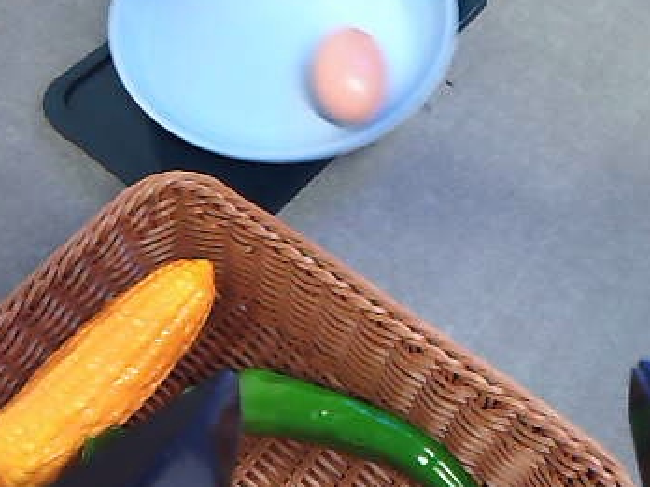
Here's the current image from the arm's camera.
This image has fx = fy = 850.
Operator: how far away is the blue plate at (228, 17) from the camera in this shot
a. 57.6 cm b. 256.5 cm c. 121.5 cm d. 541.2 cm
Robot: a.
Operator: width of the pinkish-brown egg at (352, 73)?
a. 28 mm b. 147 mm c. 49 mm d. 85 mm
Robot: c.
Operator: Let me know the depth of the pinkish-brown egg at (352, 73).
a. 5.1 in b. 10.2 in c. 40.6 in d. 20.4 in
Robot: d.
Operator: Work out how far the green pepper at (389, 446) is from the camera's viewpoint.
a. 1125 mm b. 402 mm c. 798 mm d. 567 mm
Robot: b.
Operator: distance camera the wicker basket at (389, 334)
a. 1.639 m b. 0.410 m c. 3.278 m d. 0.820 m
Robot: b.
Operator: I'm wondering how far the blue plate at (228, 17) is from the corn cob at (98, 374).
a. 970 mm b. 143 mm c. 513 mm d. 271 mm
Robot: d.
